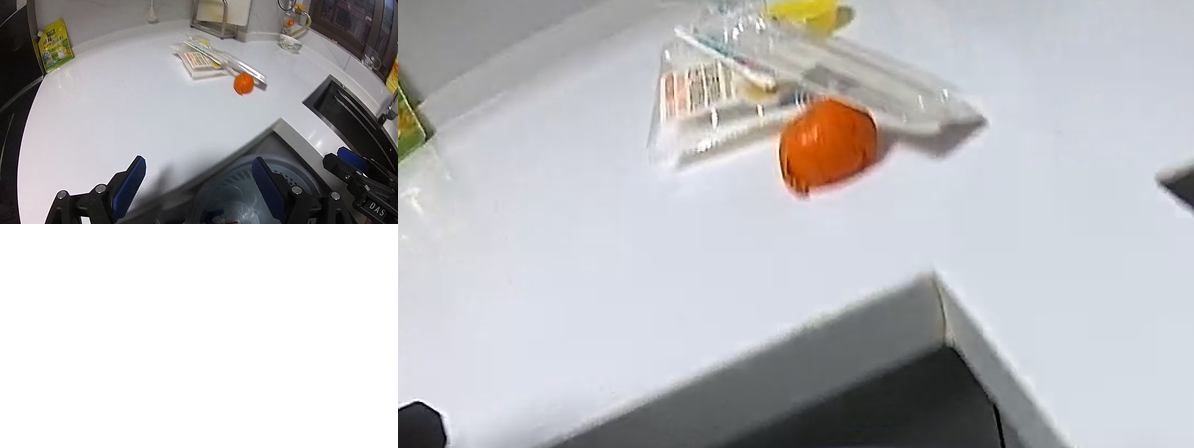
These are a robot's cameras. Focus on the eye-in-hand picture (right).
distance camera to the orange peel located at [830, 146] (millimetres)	285
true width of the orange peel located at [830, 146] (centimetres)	4.7
